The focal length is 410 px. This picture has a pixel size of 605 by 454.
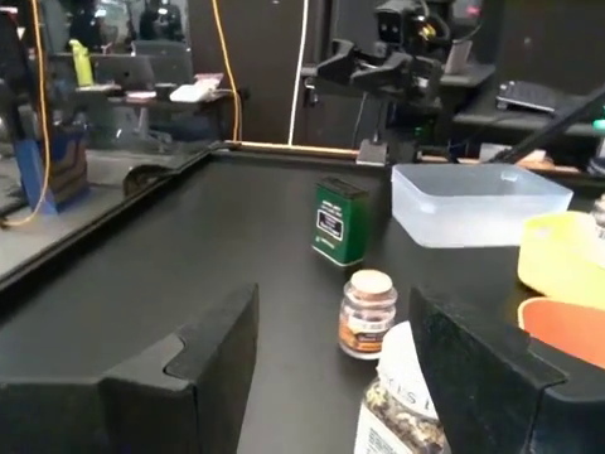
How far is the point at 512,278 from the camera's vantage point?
0.44 meters

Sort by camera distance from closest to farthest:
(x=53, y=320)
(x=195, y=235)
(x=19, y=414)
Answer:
(x=19, y=414) < (x=53, y=320) < (x=195, y=235)

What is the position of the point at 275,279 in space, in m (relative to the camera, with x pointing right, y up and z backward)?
(-0.028, -0.053, -0.413)

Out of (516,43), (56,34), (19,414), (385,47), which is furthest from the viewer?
(56,34)

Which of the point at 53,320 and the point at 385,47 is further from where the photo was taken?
the point at 385,47

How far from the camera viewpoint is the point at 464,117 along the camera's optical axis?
1005 mm

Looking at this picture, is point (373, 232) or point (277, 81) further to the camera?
point (277, 81)

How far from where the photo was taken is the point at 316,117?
46.93 inches

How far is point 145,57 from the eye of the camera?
2.31 metres

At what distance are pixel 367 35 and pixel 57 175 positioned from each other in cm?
245.6

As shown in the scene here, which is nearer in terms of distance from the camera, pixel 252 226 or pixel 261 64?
pixel 252 226

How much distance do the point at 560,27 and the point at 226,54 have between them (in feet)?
6.03

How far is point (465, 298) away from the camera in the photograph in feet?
1.30

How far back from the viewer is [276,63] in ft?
8.30

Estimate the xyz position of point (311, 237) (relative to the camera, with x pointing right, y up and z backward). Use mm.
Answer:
(11, -13, -501)

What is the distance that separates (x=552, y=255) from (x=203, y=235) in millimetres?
371

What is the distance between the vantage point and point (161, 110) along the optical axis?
83.07 inches

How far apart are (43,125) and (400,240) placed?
8.826 feet

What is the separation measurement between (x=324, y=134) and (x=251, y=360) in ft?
3.74

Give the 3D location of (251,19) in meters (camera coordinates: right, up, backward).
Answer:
(-0.313, 1.261, -2.473)

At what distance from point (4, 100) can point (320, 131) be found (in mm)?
2277

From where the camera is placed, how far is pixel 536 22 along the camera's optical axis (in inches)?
79.39

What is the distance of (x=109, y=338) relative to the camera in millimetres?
321
